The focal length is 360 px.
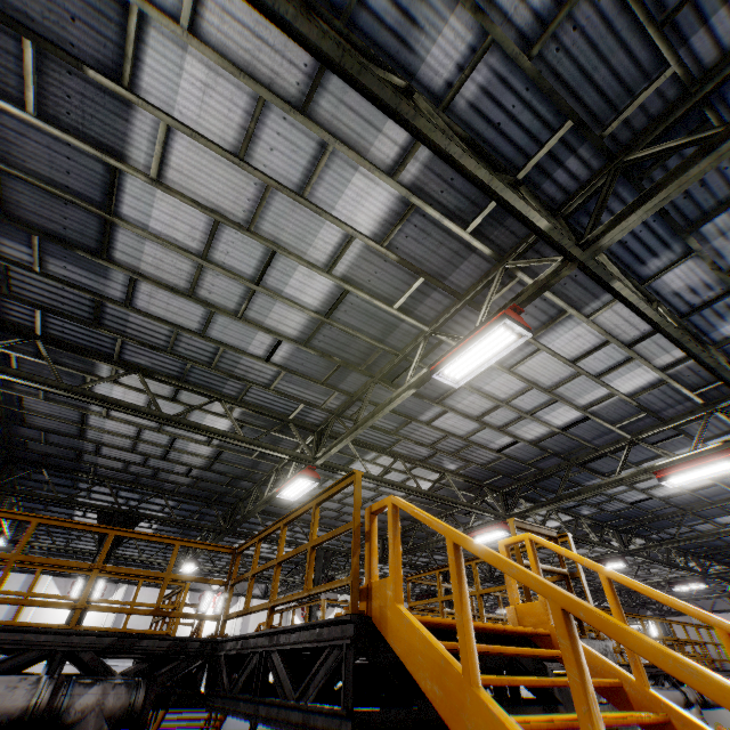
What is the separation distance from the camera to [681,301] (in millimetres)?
6781

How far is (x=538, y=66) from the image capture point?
4.22 metres

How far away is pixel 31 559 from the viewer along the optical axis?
5156 mm

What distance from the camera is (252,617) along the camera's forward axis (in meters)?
26.4

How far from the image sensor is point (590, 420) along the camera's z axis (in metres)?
9.91

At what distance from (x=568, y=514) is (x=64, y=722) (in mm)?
16278

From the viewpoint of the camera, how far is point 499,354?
227 inches

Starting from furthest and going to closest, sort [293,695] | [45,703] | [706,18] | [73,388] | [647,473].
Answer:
[647,473]
[73,388]
[45,703]
[706,18]
[293,695]

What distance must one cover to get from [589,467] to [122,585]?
27.6m

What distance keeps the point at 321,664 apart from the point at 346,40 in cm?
628

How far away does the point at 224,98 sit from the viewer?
177 inches

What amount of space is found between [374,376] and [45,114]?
22.2 ft

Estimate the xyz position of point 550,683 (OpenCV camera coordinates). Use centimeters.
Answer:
(146, 251, 287)

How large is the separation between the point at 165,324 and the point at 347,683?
6.77m

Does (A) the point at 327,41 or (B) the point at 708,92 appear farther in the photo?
(B) the point at 708,92

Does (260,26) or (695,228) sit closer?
(260,26)

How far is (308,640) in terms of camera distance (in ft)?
12.0

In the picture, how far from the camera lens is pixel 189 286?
22.0 ft

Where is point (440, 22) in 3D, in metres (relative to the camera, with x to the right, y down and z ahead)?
(0.82, -3.71, 3.95)

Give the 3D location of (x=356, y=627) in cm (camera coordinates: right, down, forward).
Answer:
(-7, 228, 317)

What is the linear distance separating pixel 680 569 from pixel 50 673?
24230 millimetres

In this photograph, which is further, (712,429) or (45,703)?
(712,429)

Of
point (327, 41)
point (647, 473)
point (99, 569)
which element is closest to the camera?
point (327, 41)
